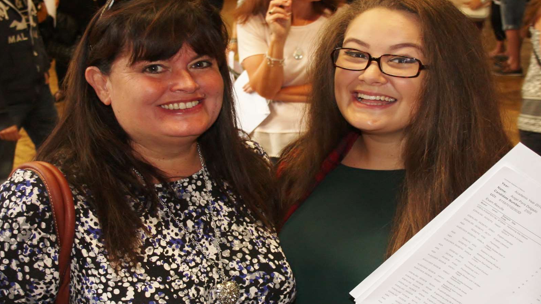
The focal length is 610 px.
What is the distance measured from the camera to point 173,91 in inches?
65.0

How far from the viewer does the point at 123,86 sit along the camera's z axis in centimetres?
164

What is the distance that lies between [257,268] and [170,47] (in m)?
0.65

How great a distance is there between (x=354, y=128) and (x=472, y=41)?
0.47 metres

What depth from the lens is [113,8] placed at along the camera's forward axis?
166 cm

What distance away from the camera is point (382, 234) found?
170 cm

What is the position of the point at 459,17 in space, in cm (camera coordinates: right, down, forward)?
(54, -38, 173)

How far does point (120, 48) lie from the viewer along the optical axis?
1637 mm

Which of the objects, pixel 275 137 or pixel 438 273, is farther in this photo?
pixel 275 137

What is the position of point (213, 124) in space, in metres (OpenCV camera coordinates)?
(-0.18, -0.09, 1.98)

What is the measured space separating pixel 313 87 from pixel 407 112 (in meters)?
0.45

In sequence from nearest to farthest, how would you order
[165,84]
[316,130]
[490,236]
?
[490,236], [165,84], [316,130]

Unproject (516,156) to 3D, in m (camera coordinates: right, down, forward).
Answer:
(0.56, 0.01, 1.37)

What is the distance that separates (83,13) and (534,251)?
546 cm

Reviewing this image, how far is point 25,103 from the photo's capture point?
3936 mm

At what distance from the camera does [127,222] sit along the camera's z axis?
5.22 ft

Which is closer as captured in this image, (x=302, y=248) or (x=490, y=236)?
(x=490, y=236)

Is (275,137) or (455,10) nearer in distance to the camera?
(455,10)

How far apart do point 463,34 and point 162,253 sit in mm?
1025

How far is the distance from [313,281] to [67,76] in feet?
3.15

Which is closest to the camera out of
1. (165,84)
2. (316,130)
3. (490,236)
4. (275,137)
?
(490,236)

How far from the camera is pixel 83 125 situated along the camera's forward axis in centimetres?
172

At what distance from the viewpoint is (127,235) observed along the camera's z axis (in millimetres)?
1570
